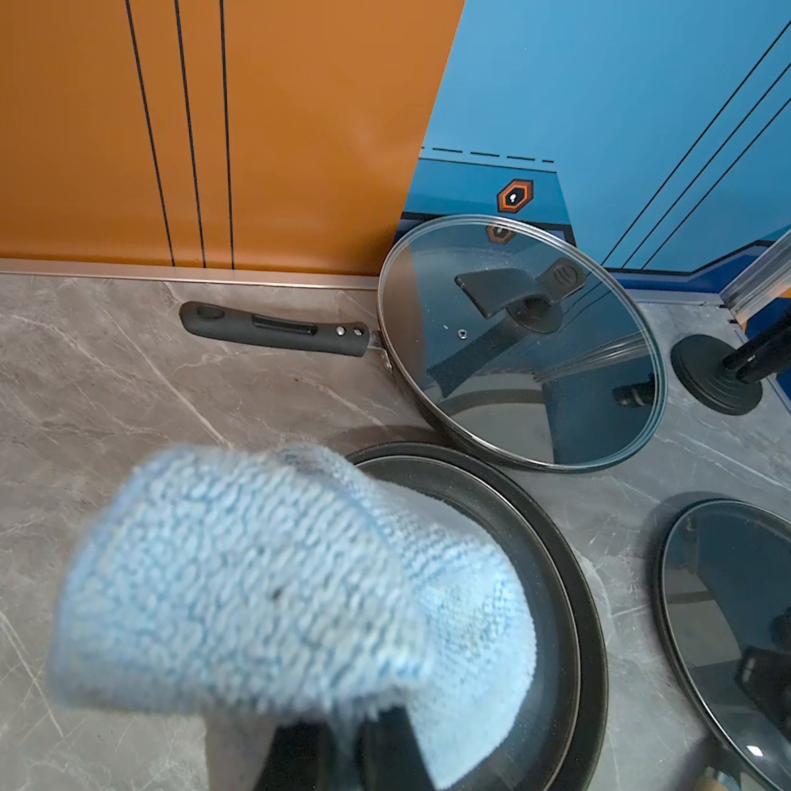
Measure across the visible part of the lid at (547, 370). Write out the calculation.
True span ~ 31.0 cm
Endpoints: (410, 232), (631, 454)
Span in pixels = sqrt((631 - 410)**2 + (454 - 232)**2) = 313 px
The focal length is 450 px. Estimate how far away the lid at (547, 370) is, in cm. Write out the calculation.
Distance from the camera = focal length * true span / span in pixels = 450 * 31.0 / 313 = 44.6 cm
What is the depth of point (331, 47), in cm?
39.7
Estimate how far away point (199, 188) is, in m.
0.490
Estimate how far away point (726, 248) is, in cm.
66.3
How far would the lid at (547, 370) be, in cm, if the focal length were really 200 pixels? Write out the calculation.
Distance from the camera = focal length * true span / span in pixels = 200 * 31.0 / 313 = 19.8 cm
